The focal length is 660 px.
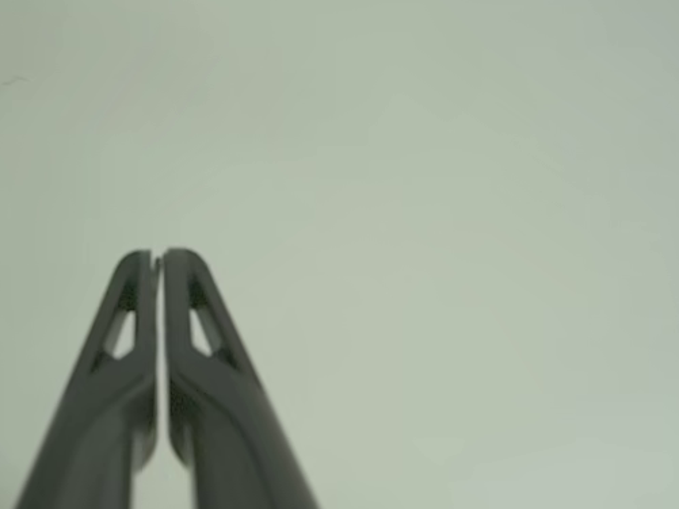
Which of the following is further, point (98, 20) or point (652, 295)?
point (652, 295)

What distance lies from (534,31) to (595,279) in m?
0.284

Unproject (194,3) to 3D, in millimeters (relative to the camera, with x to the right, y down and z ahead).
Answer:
(-116, -209, 530)

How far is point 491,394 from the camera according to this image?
2.768ft

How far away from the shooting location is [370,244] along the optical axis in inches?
27.54

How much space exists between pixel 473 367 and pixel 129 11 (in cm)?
54.0

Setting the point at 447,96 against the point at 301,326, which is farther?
the point at 301,326

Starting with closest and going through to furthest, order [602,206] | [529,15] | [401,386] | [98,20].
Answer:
[98,20] → [529,15] → [602,206] → [401,386]

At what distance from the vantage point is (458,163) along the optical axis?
0.671m

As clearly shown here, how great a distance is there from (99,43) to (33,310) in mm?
297

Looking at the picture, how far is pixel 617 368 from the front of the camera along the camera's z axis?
85.5 cm

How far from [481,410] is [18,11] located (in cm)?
67.3

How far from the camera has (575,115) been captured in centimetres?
66.9

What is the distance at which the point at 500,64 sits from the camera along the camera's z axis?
627 millimetres

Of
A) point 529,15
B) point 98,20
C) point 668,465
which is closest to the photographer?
point 98,20

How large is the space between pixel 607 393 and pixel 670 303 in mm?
129

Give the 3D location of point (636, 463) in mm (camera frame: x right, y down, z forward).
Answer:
(353, 257, 956)

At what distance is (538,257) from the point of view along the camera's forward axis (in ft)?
2.459

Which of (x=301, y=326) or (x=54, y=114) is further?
(x=301, y=326)

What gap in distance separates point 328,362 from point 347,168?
9.33 inches

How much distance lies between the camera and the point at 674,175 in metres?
0.726

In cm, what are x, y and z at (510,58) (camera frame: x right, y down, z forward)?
(14.2, -17.1, 62.6)

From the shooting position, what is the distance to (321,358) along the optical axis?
2.511 feet
